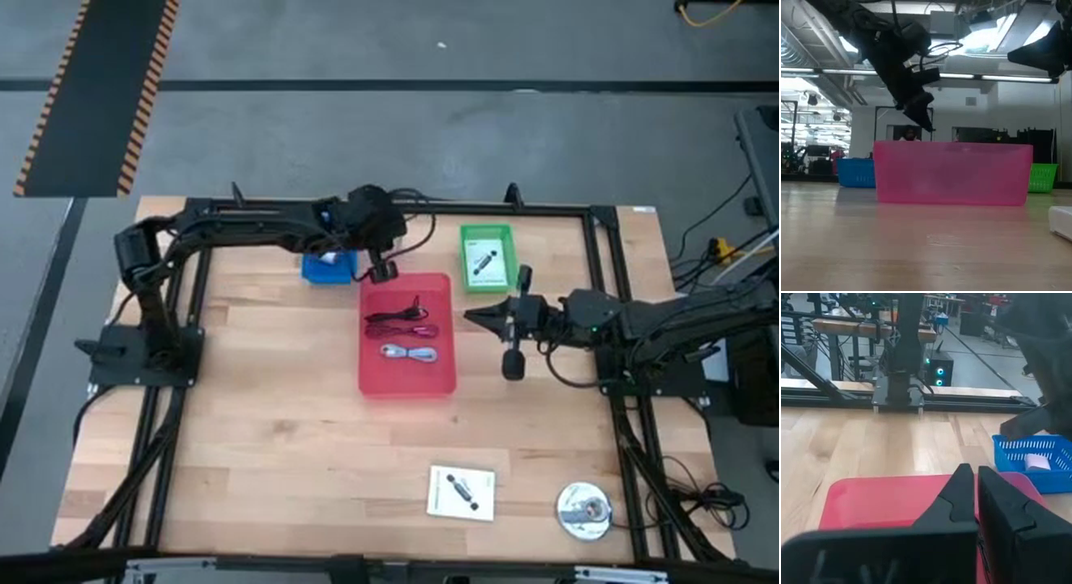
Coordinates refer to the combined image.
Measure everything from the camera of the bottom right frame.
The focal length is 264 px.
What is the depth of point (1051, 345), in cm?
26.8
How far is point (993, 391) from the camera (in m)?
0.85
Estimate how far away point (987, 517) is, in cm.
8.7
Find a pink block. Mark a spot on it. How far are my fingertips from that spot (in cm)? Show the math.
Where the fingertips would meet: pixel (984, 481), depth ≈ 10.9 cm
Pink block: pixel (1036, 463), depth ≈ 47.0 cm
Forward = object depth - fingertip depth = 47.0 - 10.9 = 36.1 cm
Right of the fingertips ≈ 12.7 cm
Down from the fingertips ≈ 2.8 cm
Total distance = √(forward² + right² + down²) = √(36.1² + 12.7² + 2.8²) = 38.4 cm
